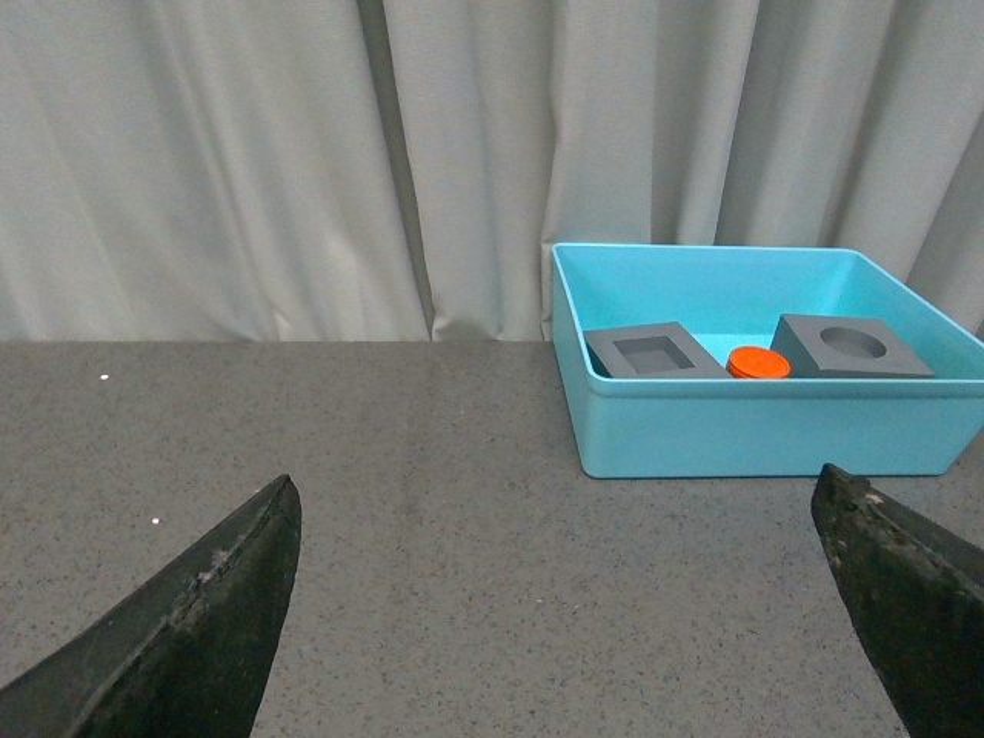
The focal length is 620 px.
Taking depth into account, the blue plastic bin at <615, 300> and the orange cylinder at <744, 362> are 17.3 centimeters apart.
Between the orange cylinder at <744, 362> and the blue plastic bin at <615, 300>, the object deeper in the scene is the blue plastic bin.
